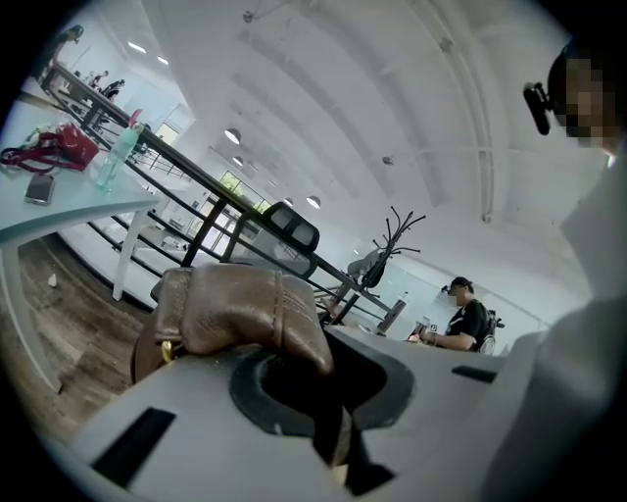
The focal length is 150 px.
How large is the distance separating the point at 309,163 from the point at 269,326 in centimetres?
498.3

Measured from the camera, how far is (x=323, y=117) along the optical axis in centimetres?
273.9

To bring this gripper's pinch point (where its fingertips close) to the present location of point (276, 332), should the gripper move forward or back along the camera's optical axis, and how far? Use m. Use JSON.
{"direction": "back", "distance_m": 0.038}

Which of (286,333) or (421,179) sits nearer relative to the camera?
(286,333)

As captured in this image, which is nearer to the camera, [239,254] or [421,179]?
[239,254]

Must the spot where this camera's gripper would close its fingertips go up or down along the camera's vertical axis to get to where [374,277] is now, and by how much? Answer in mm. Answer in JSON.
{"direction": "down", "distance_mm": 145}

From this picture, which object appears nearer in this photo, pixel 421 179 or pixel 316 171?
pixel 421 179

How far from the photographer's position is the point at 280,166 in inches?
182.37

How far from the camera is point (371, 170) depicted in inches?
129.45

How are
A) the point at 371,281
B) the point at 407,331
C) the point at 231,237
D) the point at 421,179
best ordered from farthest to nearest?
the point at 407,331 > the point at 421,179 > the point at 371,281 > the point at 231,237

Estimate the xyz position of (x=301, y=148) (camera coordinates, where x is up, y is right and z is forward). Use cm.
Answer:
(301.3, -40.4, 383.8)

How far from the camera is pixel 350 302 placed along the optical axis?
1.01 m

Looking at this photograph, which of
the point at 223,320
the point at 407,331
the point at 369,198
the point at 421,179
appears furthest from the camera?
the point at 369,198

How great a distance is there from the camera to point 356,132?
105.03 inches

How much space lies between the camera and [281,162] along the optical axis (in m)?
4.47

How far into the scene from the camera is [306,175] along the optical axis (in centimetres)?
465.5

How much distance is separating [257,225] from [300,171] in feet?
15.05

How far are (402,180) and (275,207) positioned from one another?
10.991 feet

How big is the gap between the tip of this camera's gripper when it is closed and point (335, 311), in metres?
1.17

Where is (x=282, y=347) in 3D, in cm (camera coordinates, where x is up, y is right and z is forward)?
(-5.4, -1.8, 7.3)

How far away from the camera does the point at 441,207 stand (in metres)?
2.59

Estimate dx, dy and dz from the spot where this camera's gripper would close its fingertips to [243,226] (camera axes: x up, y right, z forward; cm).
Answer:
(17.8, -38.5, 61.9)

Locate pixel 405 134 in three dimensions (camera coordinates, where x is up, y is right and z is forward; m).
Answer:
(2.029, 1.575, 1.948)

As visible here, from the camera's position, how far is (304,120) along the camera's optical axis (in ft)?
9.95

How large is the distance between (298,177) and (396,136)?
136.57 inches

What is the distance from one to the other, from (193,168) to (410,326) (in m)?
5.01

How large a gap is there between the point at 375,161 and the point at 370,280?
126.23 inches
